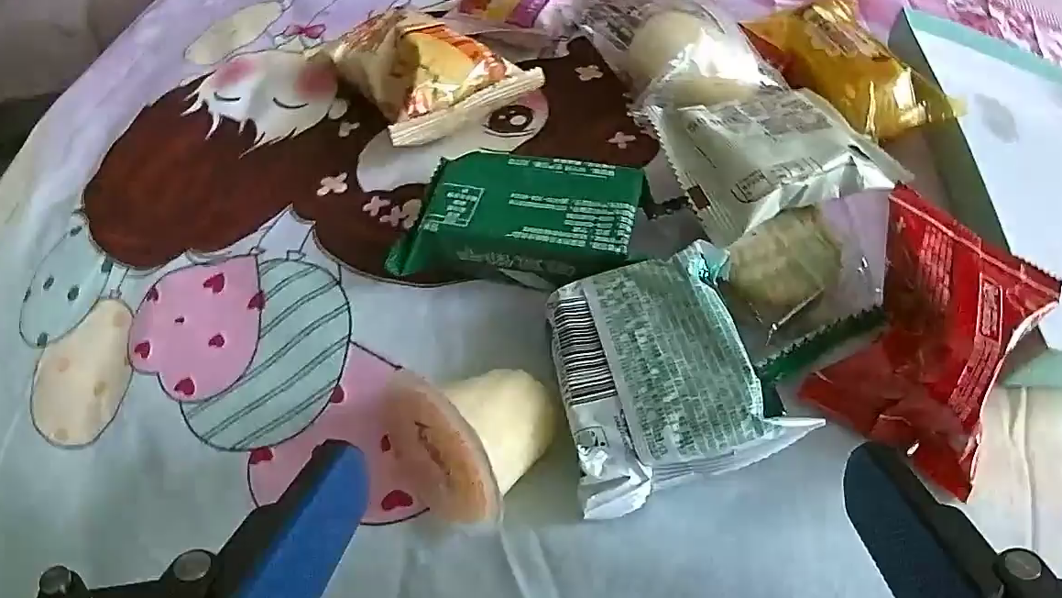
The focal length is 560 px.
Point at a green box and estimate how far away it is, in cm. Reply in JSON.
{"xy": [496, 214], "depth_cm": 17.4}
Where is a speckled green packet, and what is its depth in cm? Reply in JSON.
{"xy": [659, 383], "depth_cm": 14.4}
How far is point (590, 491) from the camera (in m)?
0.140
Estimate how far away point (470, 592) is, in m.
0.132
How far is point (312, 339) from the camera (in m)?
0.168
